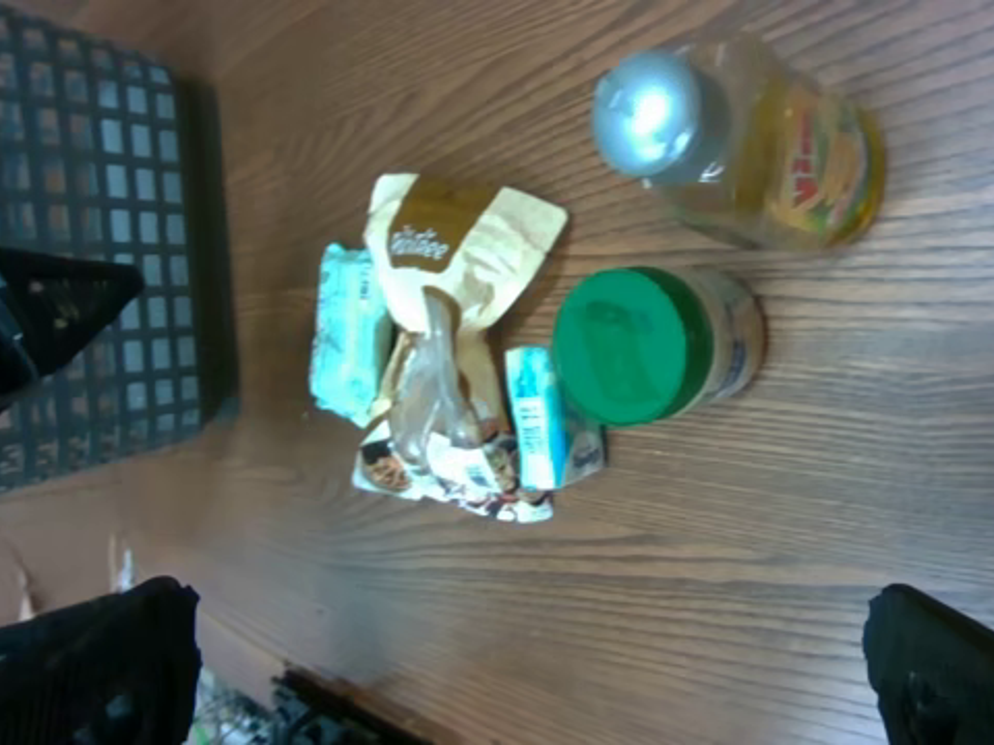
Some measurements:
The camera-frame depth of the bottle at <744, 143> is 18.5 centimetres.
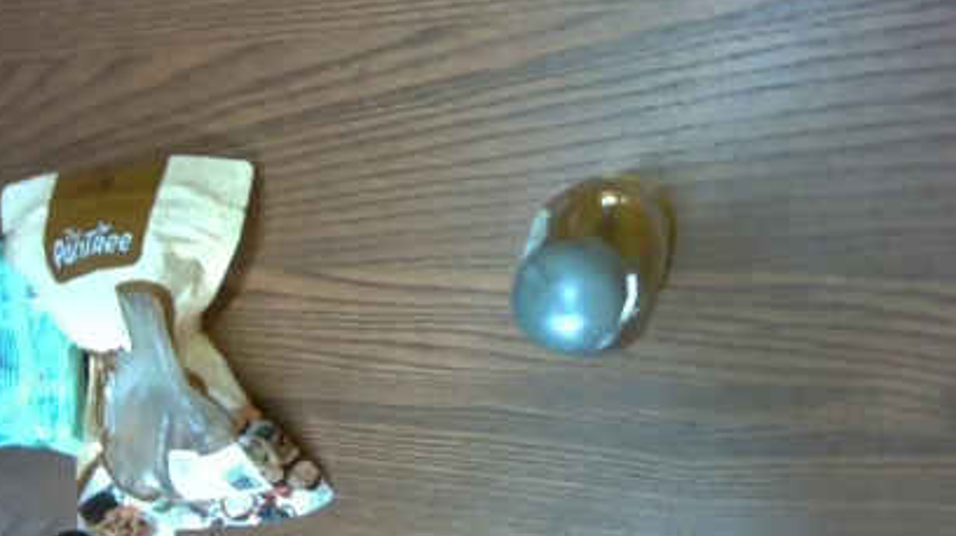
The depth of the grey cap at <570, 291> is 19.6 centimetres.
